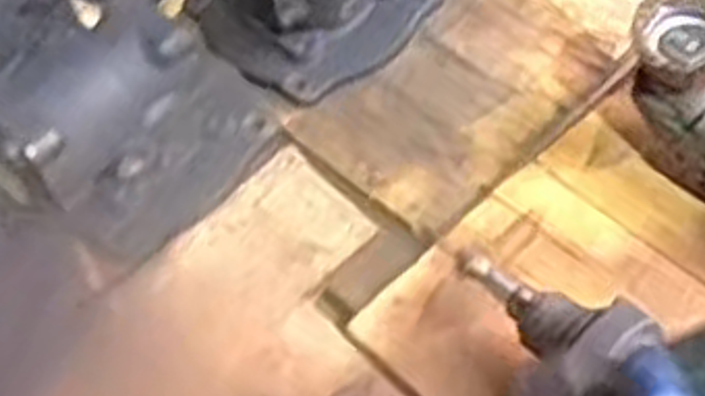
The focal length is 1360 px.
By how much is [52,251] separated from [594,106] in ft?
1.192

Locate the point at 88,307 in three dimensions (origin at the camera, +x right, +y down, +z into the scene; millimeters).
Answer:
(-164, 68, 882)

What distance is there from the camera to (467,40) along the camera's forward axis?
945 millimetres

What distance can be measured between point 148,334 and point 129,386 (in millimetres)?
34

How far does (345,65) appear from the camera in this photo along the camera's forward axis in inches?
36.96

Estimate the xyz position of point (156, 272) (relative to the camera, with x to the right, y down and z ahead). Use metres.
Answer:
(-0.122, 0.047, 0.880)

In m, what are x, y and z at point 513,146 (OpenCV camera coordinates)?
(0.106, -0.034, 0.893)

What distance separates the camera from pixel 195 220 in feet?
2.934

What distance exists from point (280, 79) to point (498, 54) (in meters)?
0.150

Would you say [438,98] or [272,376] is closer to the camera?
[272,376]

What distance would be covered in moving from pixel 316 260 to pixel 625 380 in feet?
0.713

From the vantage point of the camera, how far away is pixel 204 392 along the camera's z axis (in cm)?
81.9

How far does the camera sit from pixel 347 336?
2.715 ft

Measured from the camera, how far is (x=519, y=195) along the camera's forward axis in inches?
34.43

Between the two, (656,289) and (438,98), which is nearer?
(656,289)

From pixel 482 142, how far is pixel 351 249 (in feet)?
0.374

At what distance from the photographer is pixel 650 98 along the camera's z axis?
2.707 feet

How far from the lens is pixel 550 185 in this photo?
87.6 centimetres

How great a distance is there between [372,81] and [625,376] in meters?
0.292

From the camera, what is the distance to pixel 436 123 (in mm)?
908
